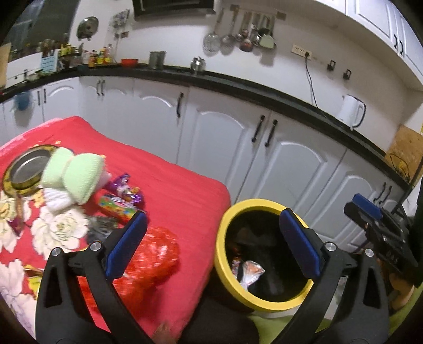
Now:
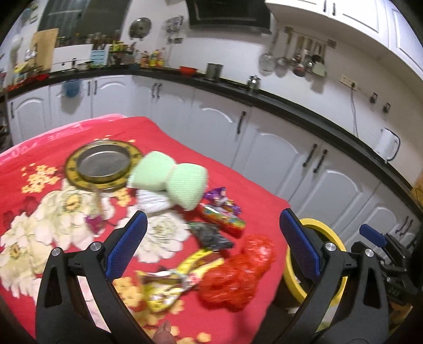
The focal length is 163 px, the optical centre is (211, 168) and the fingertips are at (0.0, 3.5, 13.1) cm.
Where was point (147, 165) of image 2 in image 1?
[51, 162]
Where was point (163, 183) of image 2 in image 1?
[60, 178]
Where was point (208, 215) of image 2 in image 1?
[104, 207]
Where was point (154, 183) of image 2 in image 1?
[54, 179]
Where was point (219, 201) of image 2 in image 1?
[119, 190]
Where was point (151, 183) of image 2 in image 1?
[52, 180]
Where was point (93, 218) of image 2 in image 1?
[11, 221]
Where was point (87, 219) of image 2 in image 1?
[9, 222]
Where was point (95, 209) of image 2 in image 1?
[14, 213]
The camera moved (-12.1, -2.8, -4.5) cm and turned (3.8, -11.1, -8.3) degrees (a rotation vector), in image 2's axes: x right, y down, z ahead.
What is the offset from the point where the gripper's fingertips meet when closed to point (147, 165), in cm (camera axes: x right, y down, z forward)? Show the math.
In image 1: (51, 162)
Lens distortion: too large to triangulate
Depth by eye ≈ 27.3 cm
Right of the camera ≈ -11.2 cm
Down from the camera ≈ -0.5 cm
From the fingertips = (right, down, depth) - fingertips = (-11.2, -0.5, 27.3) - (0.0, 3.5, 13.1) = (-11.2, -4.0, 14.2) cm
Would closing now pinch that exact spot? no
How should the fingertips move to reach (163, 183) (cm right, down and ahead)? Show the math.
In image 1: (60, 178)
Lens distortion: too large to triangulate
Depth by eye ≈ 25.9 cm
Right of the camera ≈ -7.9 cm
Down from the camera ≈ 2.5 cm
From the fingertips = (right, down, depth) - fingertips = (-7.9, 2.5, 25.9) - (0.0, 3.5, 13.1) = (-7.9, -1.0, 12.8) cm
Would closing now pinch that exact spot? no
